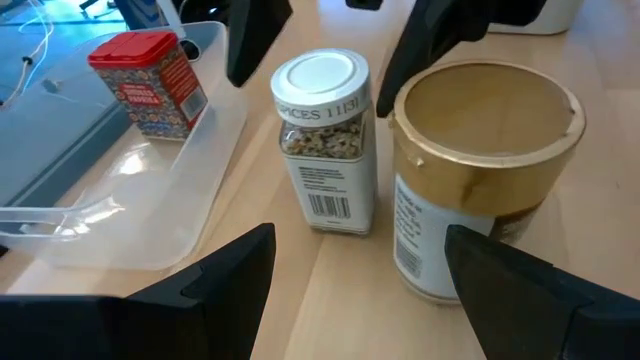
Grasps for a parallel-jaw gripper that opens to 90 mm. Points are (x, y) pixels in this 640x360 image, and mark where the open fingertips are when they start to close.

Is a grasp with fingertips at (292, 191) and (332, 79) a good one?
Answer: Yes

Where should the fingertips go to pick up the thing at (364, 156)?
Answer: [[259, 140], [396, 114]]

